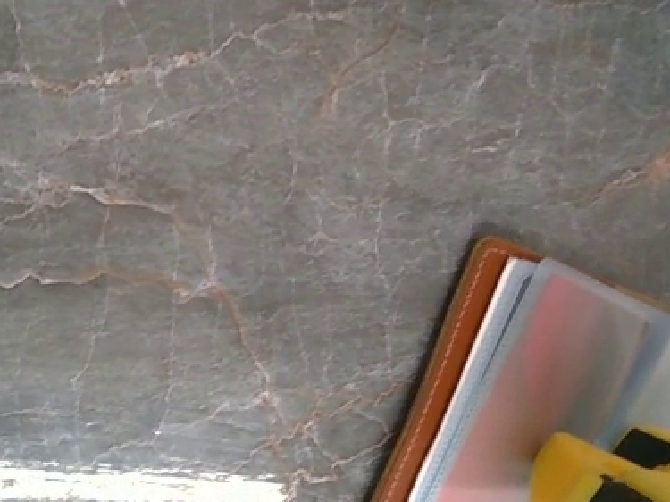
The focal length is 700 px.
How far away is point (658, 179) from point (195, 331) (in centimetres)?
15.9

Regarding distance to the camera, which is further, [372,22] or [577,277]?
[577,277]

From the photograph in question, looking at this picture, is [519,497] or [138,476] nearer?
[138,476]

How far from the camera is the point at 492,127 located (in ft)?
0.658

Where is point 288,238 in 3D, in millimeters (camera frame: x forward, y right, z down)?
(177, -12, -3)

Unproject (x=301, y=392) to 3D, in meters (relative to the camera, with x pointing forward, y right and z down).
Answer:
(0.191, -0.010, 0.038)

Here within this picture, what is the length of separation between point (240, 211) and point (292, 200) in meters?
0.014

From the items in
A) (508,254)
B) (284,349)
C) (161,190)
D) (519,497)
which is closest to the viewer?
(161,190)

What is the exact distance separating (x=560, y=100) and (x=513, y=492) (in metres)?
0.121

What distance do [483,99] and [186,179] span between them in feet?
0.282

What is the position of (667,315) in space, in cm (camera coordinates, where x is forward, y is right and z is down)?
(24.6, 10.8, 2.1)

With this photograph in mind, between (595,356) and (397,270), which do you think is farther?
(595,356)

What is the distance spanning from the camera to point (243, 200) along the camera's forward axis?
169 millimetres

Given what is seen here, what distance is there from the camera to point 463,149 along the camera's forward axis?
197 millimetres

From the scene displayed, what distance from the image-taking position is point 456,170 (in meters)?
0.198

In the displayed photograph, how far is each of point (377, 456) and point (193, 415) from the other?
6.2 centimetres

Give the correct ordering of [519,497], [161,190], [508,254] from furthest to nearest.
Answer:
[519,497]
[508,254]
[161,190]

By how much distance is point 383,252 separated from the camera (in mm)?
193

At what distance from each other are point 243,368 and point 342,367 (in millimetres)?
30

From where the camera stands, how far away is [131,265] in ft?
0.521

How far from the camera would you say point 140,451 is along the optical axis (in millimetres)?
172

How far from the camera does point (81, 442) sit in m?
0.163

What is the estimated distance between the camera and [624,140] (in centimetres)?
22.7
